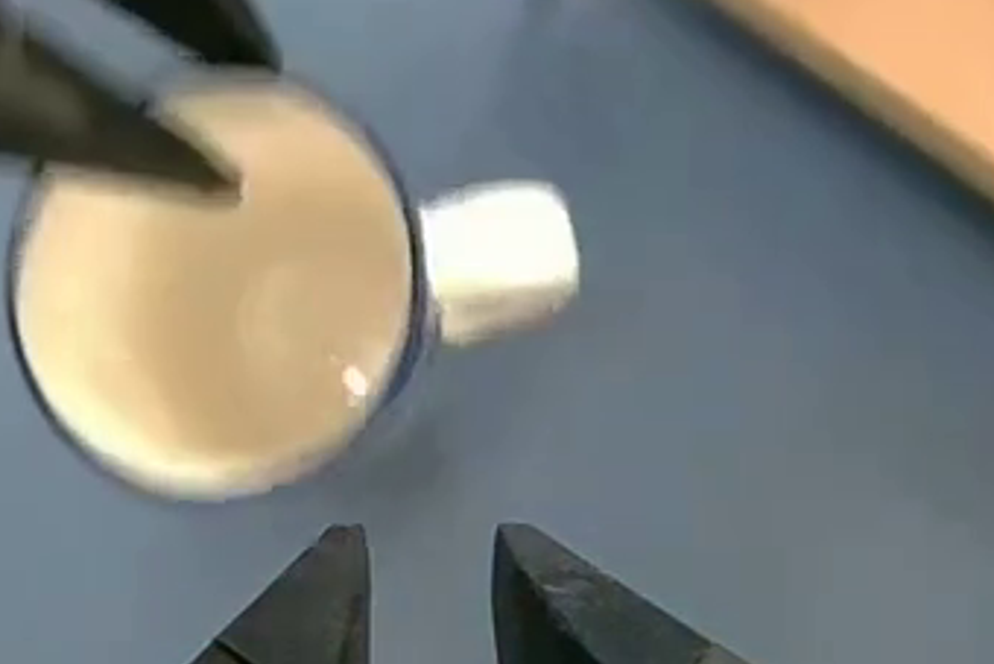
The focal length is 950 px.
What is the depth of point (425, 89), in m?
0.32
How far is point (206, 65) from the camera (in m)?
0.19
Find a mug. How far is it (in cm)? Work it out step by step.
Position in the image: (232, 320)
Edge pixels: (168, 96), (377, 417)
Span in the image = √((377 - 168)² + (417 - 96)²) = 383 px
Physical span ≈ 7.8 cm
Distance from the camera = focal length × physical span / span in the image = 950 × 7.8 / 383 = 19.3 cm
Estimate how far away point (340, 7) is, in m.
0.34
